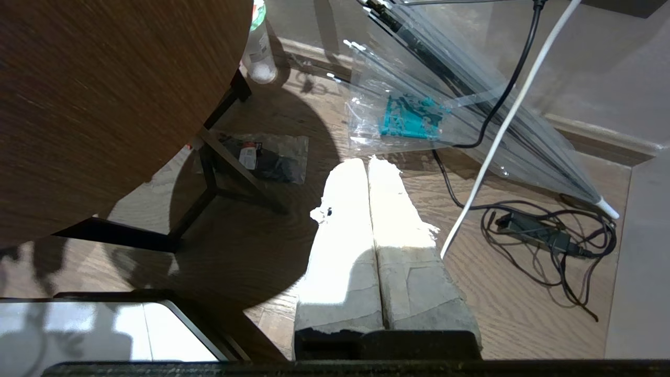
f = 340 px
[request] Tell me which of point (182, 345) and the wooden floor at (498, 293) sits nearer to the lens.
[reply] point (182, 345)
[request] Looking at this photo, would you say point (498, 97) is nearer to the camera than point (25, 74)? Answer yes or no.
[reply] no
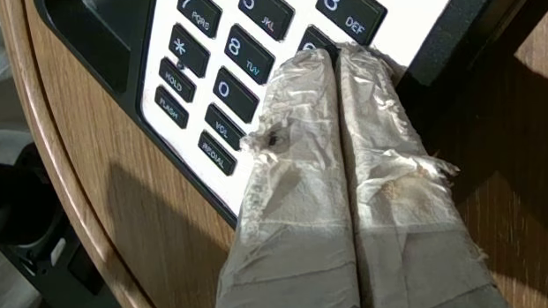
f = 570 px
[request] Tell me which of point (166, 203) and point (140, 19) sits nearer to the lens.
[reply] point (140, 19)
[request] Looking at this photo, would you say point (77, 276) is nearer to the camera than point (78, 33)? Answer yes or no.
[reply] no
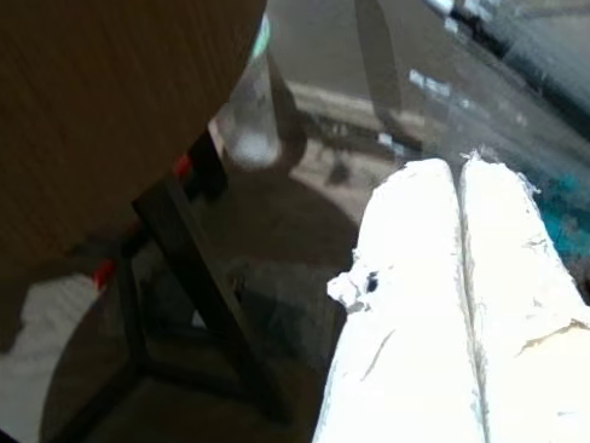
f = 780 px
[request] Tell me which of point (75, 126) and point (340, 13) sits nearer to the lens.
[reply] point (75, 126)
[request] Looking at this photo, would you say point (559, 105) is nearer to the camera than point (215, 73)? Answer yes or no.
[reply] no
